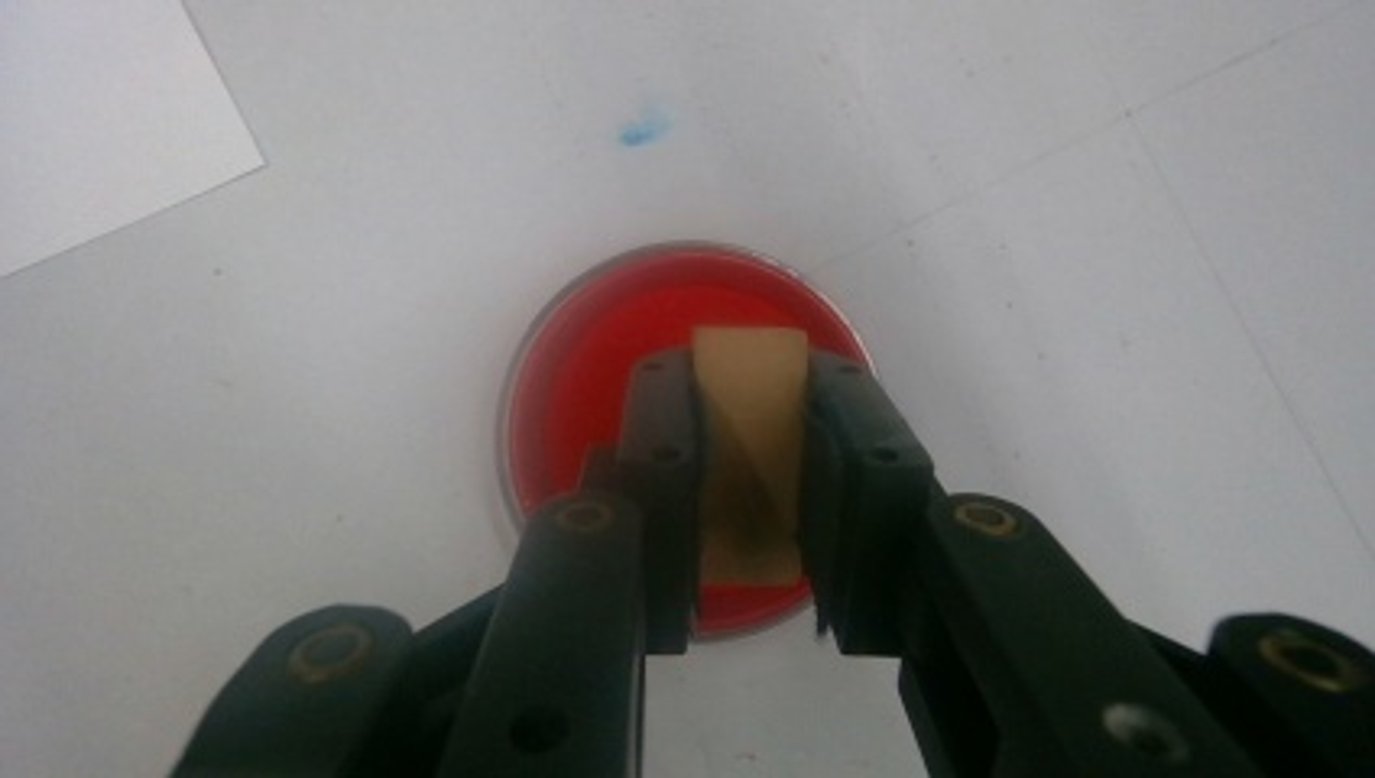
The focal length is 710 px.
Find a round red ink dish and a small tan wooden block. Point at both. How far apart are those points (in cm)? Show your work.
Round red ink dish: pixel (669, 286), depth ≈ 14.6 cm
Small tan wooden block: pixel (747, 358), depth ≈ 9.8 cm
Gap in the image plane ≈ 2.1 cm
Depth gap = 14.6 - 9.8 = 4.8 cm
Straight-line distance = √(gap in the image plane² + depth gap²) = √(2.1² + 4.8²) = 5.2 cm
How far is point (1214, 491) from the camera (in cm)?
17.6
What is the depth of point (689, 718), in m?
0.149
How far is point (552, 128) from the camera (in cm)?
15.8
